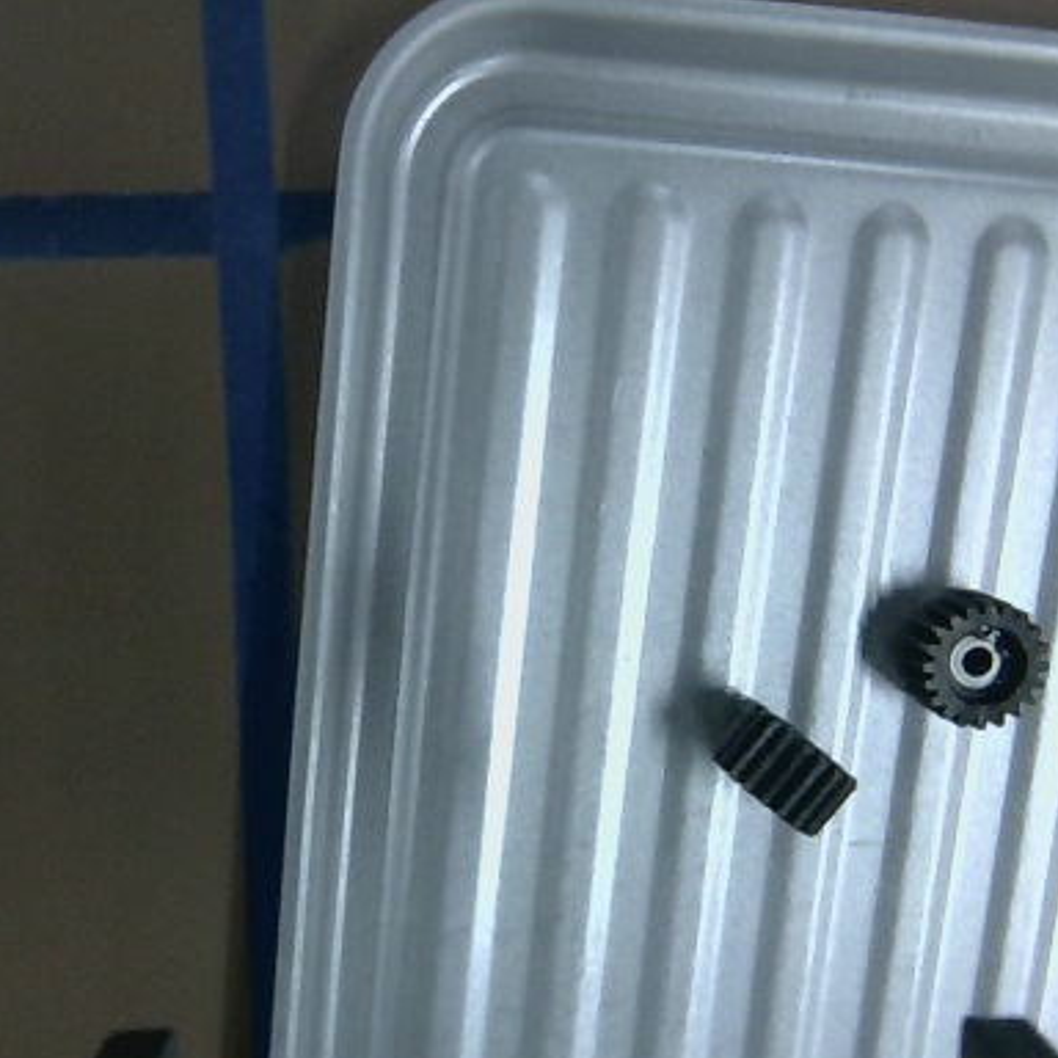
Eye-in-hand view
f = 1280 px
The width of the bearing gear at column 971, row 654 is 2.4 centimeters.
